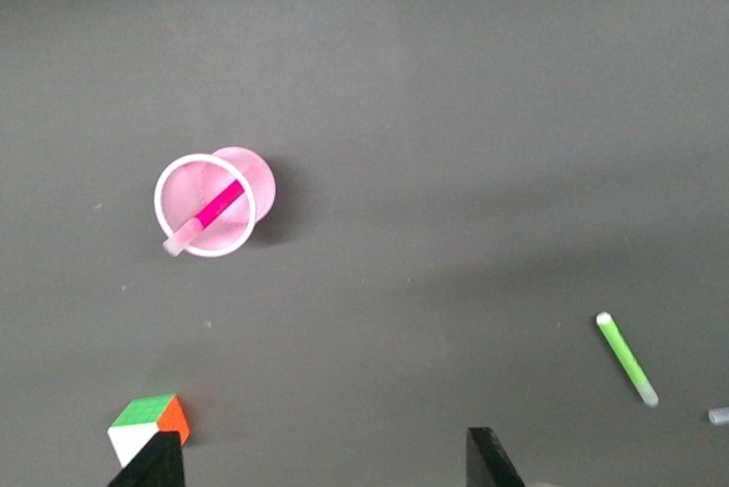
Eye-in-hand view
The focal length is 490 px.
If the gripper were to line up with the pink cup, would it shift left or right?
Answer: Left
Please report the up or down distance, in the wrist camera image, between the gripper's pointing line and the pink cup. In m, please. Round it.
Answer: 0.13 m up
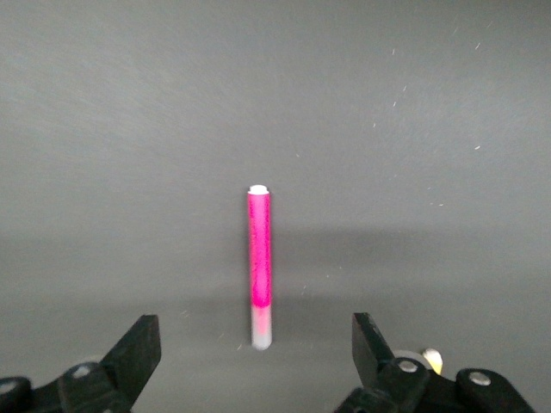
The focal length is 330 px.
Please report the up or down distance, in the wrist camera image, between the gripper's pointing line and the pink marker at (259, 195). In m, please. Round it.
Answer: 0.06 m up
